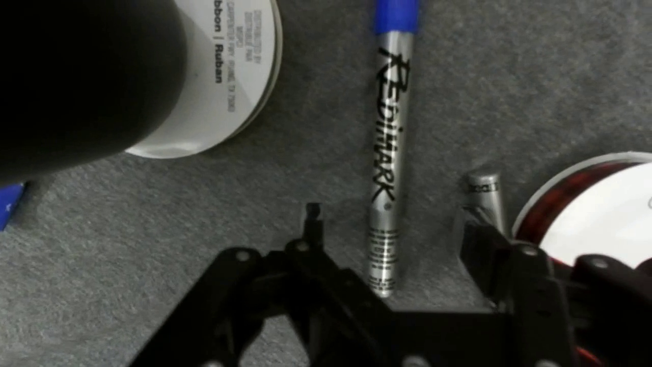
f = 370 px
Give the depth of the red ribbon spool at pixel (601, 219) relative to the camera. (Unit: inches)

About 6.2 in from the camera.

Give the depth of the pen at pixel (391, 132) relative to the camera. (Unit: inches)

About 6.4 in from the camera.

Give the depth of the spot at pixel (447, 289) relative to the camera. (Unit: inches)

About 7.7 in from the camera.

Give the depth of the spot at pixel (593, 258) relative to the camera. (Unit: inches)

About 4.6 in from the camera.

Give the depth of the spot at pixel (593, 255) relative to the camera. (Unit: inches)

About 4.7 in from the camera.

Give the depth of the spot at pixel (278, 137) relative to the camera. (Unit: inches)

About 7.0 in from the camera.

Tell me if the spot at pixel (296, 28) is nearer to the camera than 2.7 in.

no

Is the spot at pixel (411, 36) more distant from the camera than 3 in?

yes

